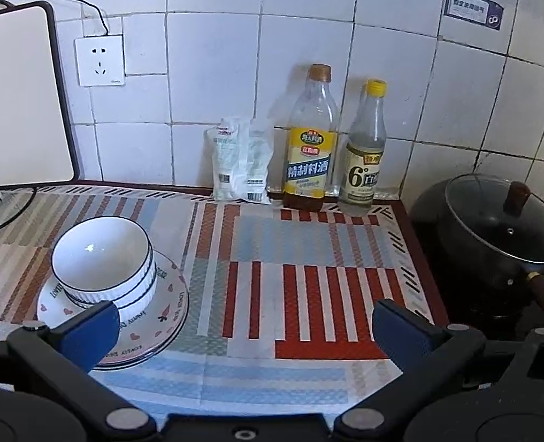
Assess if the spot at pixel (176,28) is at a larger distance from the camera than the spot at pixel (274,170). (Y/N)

N

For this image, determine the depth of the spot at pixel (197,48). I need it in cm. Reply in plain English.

Depth: 60.7 centimeters.

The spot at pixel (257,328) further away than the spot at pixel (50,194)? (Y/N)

N

